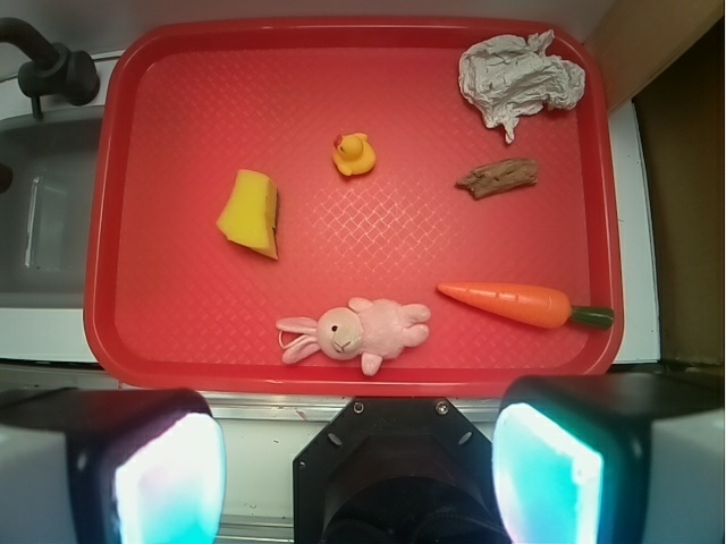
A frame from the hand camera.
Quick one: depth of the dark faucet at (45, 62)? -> 0.271 meters.
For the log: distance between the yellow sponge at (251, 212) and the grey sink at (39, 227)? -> 0.198 meters.
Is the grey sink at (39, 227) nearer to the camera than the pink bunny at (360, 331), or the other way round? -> The pink bunny.
